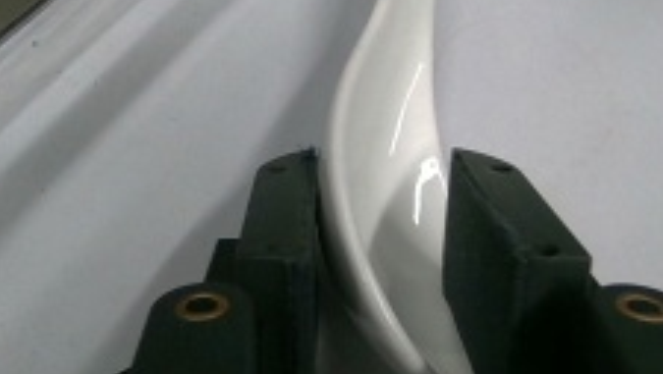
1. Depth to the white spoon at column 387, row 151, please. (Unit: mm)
around 107 millimetres
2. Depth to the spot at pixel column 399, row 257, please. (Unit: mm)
around 101 millimetres
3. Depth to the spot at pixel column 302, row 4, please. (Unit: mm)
around 139 millimetres
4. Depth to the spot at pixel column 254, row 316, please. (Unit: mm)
around 65 millimetres
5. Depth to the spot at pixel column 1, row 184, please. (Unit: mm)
around 115 millimetres
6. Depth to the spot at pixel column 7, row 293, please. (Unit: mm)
around 107 millimetres
